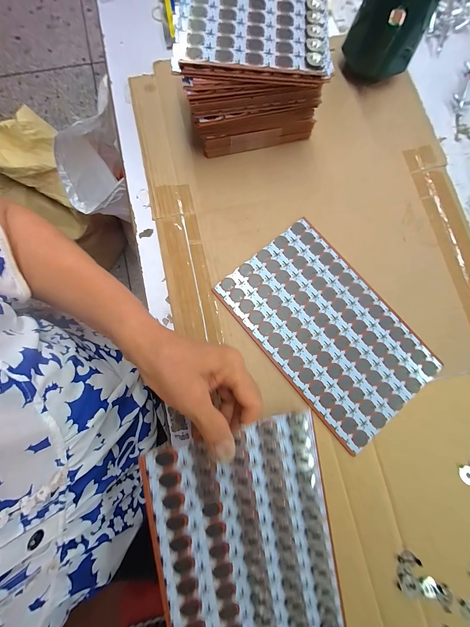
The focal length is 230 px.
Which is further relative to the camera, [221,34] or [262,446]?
[221,34]

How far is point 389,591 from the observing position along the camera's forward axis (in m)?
0.238

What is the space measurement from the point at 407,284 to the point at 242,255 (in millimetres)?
224

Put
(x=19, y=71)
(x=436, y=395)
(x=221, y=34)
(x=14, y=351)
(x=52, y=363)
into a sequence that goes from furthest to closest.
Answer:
1. (x=19, y=71)
2. (x=436, y=395)
3. (x=221, y=34)
4. (x=52, y=363)
5. (x=14, y=351)

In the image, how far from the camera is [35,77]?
134.6 cm

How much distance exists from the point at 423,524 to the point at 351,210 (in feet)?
1.271

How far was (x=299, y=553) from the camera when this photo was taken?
0.215 m

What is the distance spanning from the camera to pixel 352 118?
0.340 meters

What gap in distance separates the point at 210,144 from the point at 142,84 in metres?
0.158

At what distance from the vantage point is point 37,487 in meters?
0.179

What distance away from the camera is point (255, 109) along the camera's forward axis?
10.57 inches

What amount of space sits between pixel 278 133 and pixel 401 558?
0.514 m

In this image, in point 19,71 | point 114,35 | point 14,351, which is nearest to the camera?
point 14,351

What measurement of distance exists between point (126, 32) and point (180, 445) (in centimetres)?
59.3

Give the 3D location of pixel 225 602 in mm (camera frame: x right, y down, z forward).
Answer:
(-8, 249, 200)

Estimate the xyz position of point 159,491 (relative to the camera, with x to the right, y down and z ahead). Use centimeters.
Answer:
(-6.2, 14.5, 19.0)

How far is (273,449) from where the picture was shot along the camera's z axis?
0.683 feet

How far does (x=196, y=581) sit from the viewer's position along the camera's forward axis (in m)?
0.195

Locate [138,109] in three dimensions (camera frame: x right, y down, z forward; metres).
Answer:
(-0.140, -0.296, 0.336)

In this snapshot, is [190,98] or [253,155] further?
[253,155]

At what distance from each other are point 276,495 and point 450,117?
0.561m

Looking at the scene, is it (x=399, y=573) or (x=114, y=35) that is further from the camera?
(x=114, y=35)

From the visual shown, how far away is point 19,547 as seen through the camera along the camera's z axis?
0.539 feet
